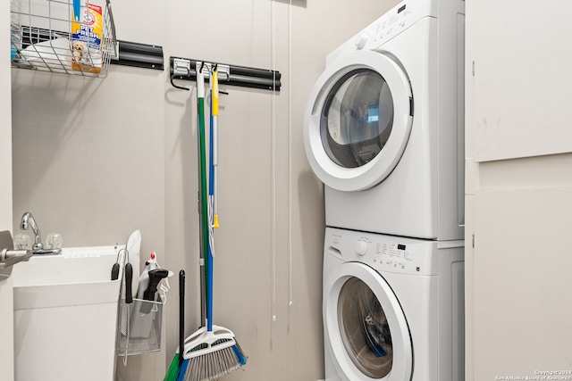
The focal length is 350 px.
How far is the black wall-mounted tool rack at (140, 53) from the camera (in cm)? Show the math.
Opposite edges: (111, 60), (164, 67)
True size ≈ 20.9 cm
Size in pixels = √((164 - 111)² + (67 - 60)²) = 53 px
Depth = focal length · true size / size in pixels = 350 · 20.9 / 53 = 138.0 cm
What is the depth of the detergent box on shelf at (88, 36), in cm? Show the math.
Opposite edges: (87, 2), (87, 72)
True size ≈ 21.5 cm
Size in pixels = 72 - 2 = 70 px
Depth = focal length · true size / size in pixels = 350 · 21.5 / 70 = 107.5 cm
